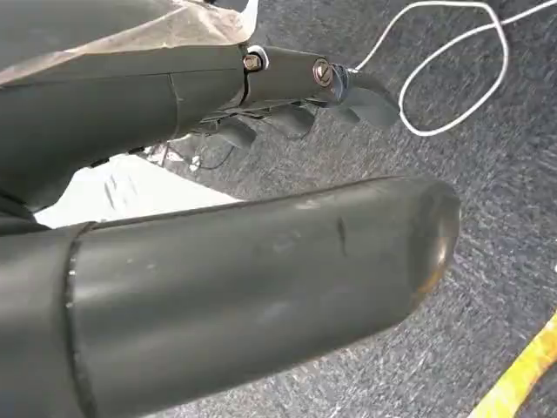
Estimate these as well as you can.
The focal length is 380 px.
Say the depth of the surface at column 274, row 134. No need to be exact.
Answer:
114 centimetres.
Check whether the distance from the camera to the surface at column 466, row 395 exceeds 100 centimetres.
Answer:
No.
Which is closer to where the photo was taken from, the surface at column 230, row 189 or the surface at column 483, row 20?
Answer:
The surface at column 483, row 20.
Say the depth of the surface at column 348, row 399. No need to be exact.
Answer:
71 centimetres.
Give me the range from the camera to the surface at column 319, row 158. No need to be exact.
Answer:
99 centimetres.
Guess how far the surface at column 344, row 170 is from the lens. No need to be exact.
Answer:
92 centimetres.
